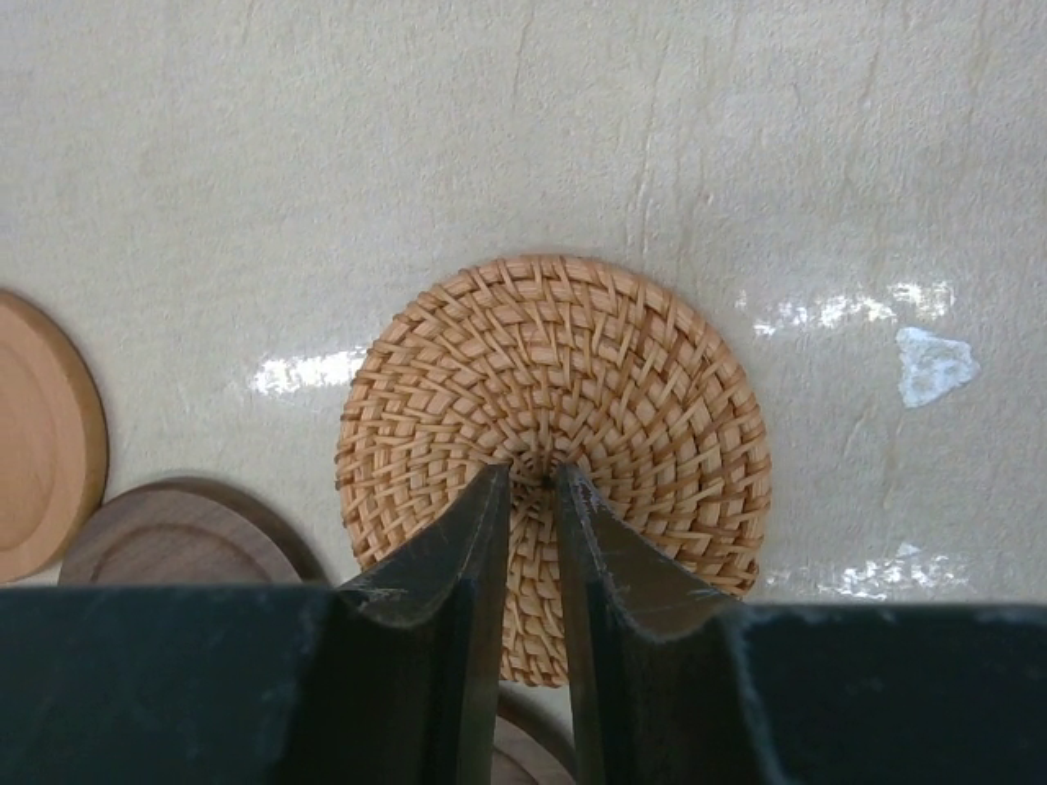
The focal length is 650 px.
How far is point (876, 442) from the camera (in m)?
0.143
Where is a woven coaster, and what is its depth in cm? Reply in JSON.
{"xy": [532, 363], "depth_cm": 15.2}
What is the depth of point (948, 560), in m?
0.143
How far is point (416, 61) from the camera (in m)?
0.154
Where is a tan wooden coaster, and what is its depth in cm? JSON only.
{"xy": [53, 421], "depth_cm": 18.2}
